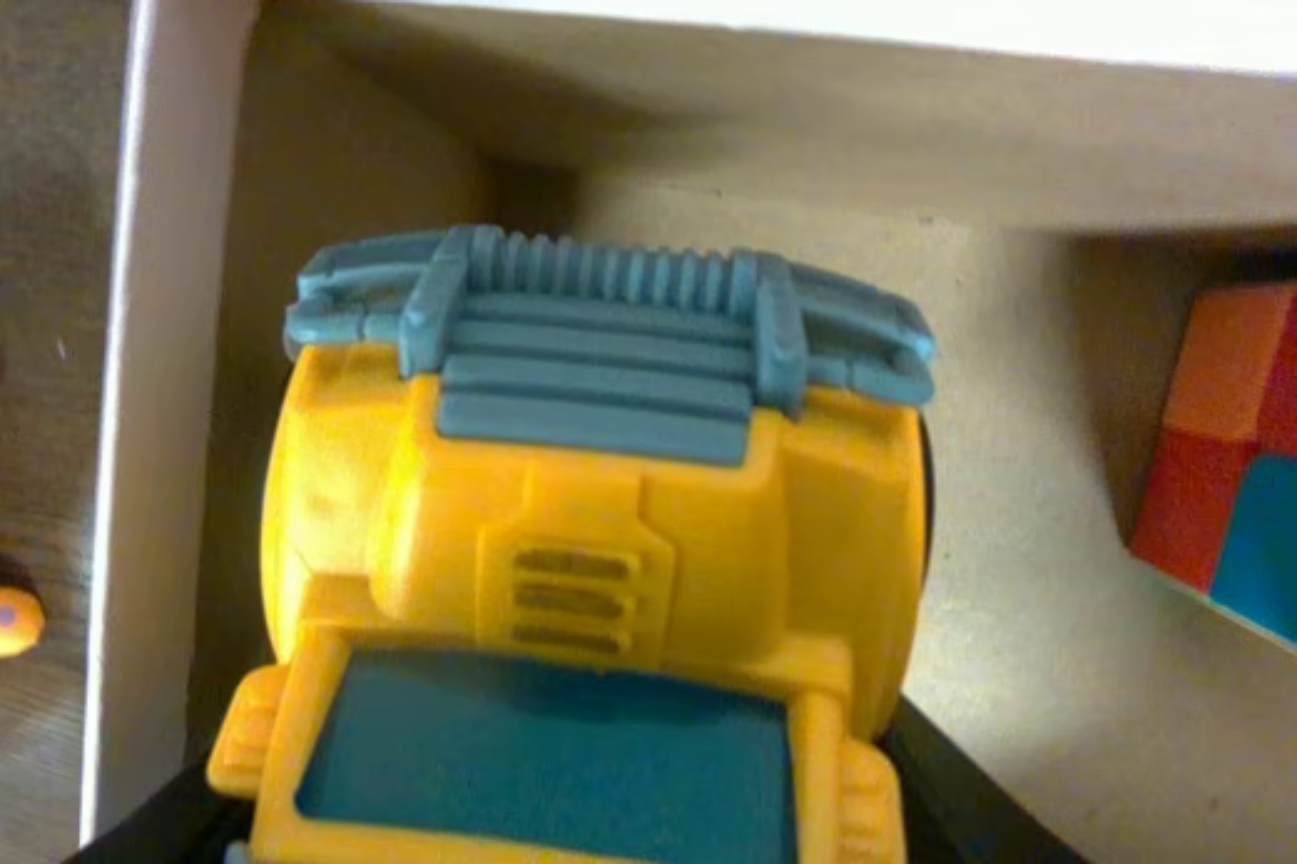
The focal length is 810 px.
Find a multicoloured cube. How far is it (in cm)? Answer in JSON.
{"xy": [1245, 516], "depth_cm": 11.9}
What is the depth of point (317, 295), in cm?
8.0
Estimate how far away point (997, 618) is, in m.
0.157
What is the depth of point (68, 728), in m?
0.207
